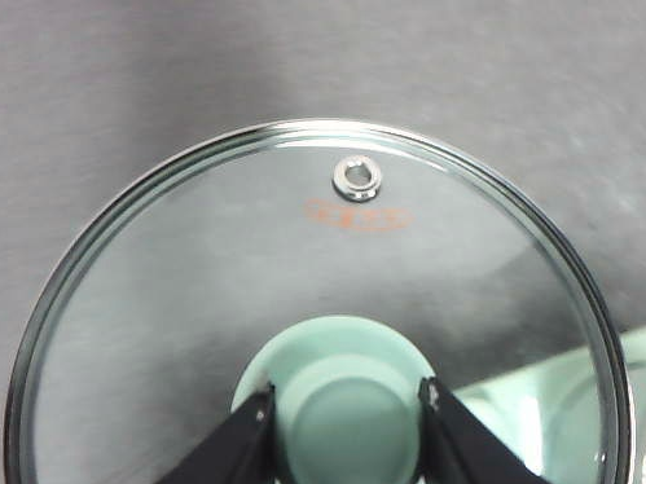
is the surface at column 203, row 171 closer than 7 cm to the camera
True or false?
false
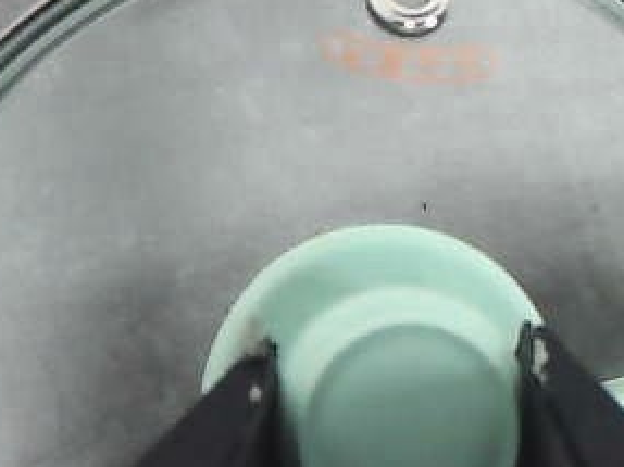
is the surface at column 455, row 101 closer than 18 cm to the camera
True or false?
false
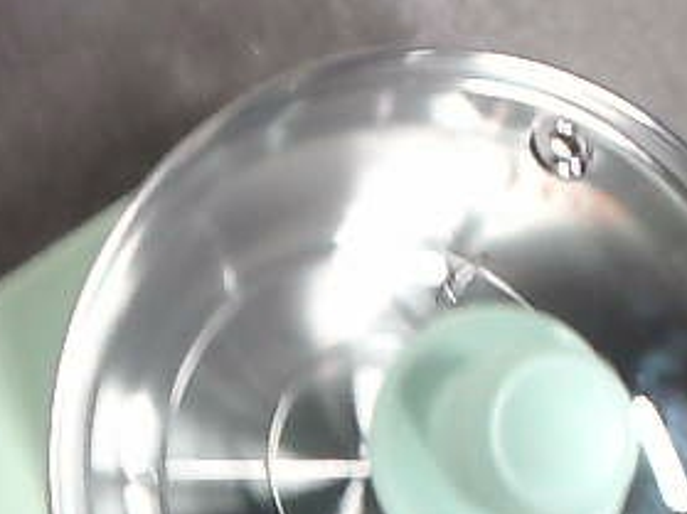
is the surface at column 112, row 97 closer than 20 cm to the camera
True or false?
false
